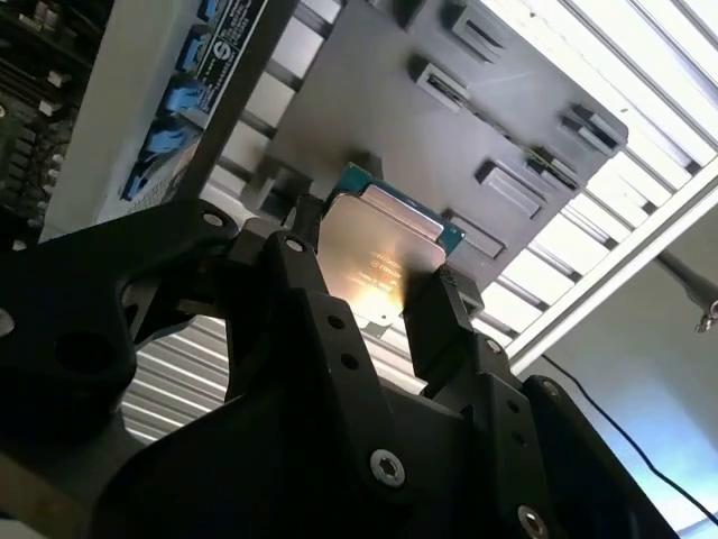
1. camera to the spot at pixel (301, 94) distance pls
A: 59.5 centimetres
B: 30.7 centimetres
B
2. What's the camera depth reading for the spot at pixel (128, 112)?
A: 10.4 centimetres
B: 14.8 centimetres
B
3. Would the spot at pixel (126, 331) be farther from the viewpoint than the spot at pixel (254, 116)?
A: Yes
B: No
B
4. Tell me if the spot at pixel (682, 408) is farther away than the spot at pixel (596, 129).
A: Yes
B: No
A
